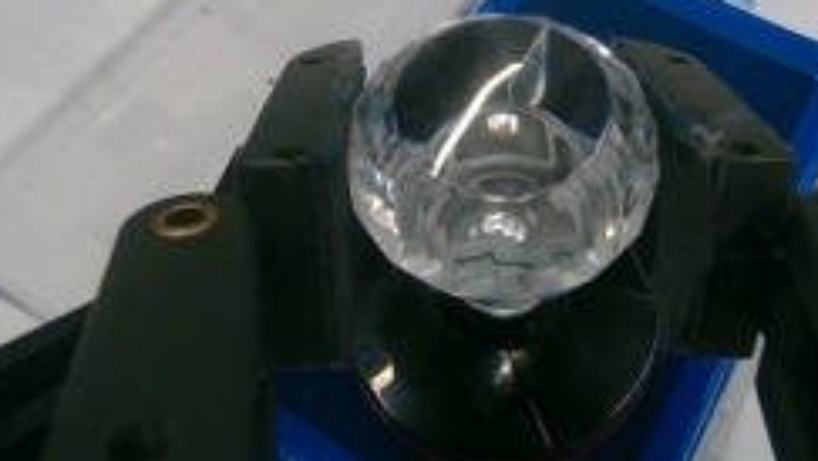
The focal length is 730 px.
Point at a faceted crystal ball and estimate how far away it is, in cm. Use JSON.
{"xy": [503, 159], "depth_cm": 8.7}
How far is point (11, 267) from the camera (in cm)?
15.6
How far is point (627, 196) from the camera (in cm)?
8.7
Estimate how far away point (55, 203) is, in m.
0.163
